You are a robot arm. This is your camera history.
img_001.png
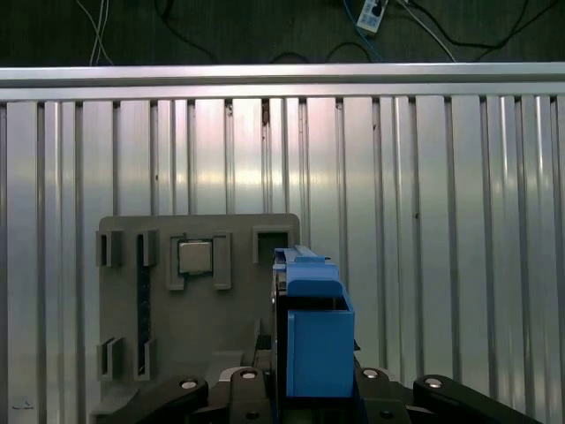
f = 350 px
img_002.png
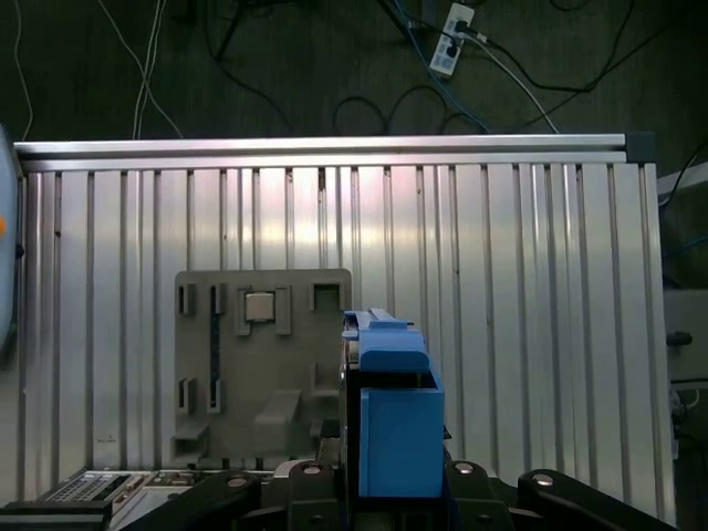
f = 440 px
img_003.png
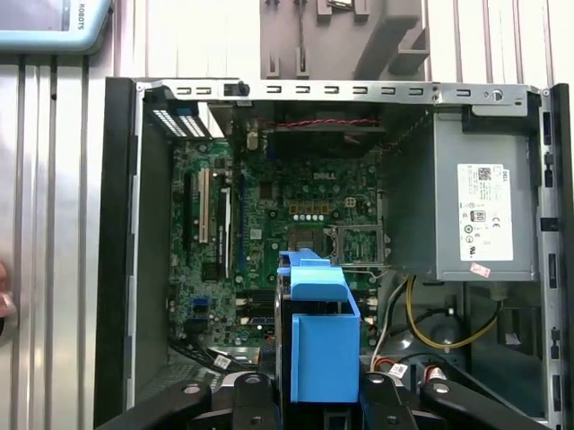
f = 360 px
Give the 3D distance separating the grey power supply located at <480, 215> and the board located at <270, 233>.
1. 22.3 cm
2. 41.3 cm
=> 1. 22.3 cm
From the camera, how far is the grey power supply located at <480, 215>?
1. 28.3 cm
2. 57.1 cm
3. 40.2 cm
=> 1. 28.3 cm
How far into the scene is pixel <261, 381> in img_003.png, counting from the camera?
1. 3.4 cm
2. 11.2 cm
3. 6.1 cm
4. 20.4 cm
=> 2. 11.2 cm
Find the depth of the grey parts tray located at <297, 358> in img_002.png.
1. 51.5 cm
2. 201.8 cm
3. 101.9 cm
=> 1. 51.5 cm
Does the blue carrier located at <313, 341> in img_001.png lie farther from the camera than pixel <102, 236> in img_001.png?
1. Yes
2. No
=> 2. No
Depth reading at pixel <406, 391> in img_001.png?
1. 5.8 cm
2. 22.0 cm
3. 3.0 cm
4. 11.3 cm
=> 4. 11.3 cm
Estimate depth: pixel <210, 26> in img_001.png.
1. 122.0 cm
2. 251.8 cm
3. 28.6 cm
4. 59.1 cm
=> 1. 122.0 cm
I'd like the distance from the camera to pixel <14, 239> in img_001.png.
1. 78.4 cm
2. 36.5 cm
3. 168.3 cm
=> 2. 36.5 cm
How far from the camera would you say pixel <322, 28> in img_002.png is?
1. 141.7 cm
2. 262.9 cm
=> 1. 141.7 cm
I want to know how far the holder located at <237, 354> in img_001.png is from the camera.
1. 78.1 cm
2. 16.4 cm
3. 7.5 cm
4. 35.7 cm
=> 4. 35.7 cm
